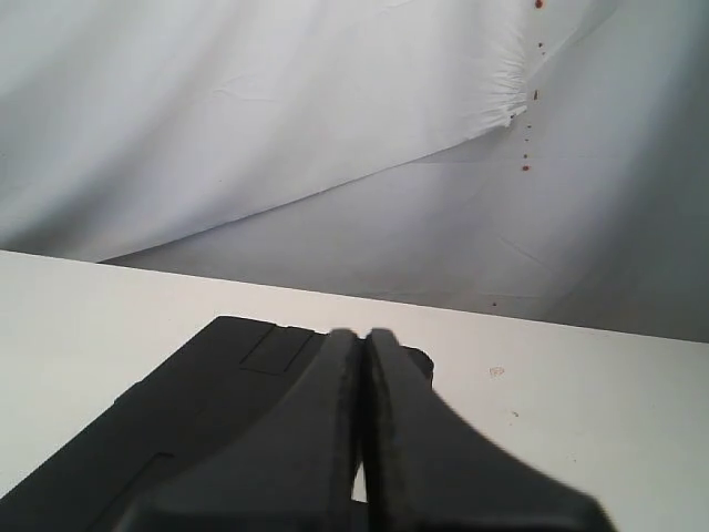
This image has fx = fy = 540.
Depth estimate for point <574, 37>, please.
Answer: 80 cm
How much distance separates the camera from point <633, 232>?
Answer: 88 cm
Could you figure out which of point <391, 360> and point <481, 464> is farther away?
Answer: Point <391, 360>
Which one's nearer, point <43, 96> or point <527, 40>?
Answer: Point <527, 40>
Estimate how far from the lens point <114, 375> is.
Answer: 53 cm
